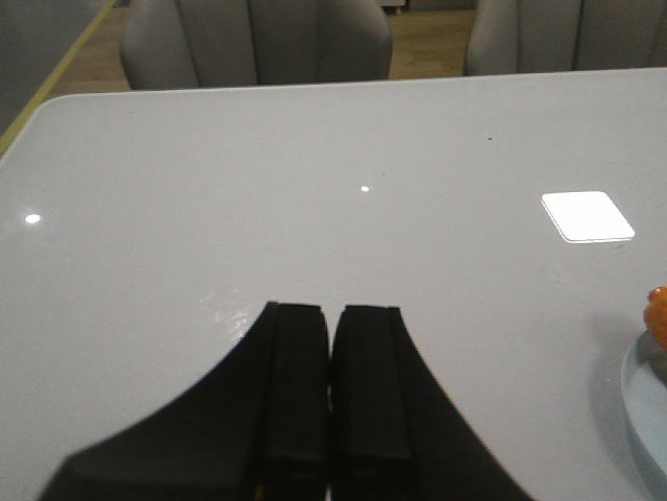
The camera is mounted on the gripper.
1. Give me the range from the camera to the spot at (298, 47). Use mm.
1031 millimeters
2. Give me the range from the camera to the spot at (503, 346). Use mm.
429 millimeters
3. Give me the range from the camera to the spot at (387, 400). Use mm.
84 millimeters
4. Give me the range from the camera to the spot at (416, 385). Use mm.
88 millimeters
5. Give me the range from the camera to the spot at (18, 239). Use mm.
537 millimeters
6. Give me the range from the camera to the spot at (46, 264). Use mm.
508 millimeters
